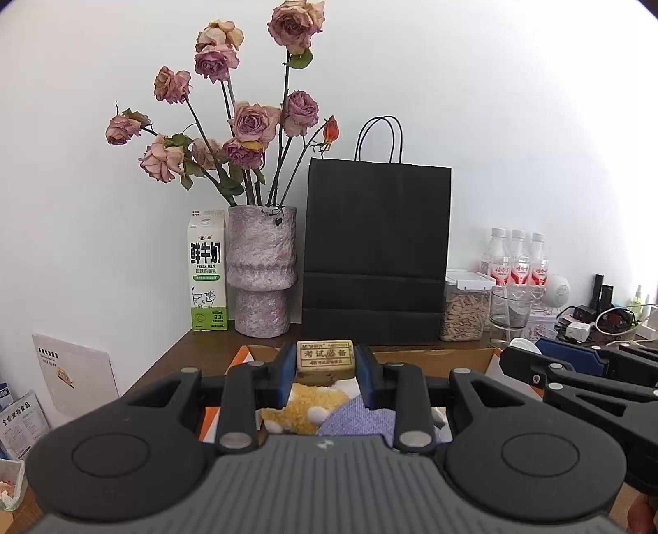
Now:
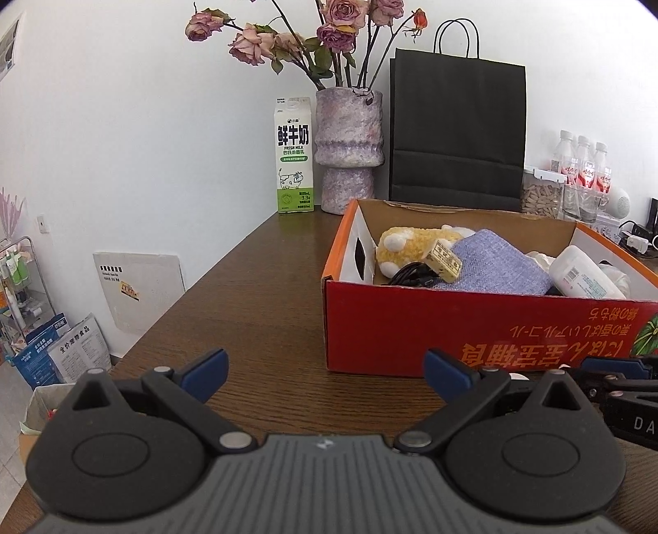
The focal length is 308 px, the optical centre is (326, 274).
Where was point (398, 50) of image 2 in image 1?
[313, 160]
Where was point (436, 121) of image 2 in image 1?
[349, 239]
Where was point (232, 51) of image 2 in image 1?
[142, 166]
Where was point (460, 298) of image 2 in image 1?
hidden
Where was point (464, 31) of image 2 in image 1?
[389, 129]
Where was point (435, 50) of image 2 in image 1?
[356, 154]
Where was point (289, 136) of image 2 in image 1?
[201, 254]
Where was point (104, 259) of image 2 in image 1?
[42, 342]
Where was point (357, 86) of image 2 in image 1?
[267, 204]
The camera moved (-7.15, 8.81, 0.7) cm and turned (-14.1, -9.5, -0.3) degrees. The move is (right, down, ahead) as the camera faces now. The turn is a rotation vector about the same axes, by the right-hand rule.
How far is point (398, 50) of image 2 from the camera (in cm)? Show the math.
Match in image 1: (313, 160)
Lens distortion: too large to triangulate
Estimated depth ≈ 43.5 cm
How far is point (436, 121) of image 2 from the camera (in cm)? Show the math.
Match in image 1: (349, 239)
Lens distortion: too large to triangulate
Estimated depth ≈ 47.3 cm
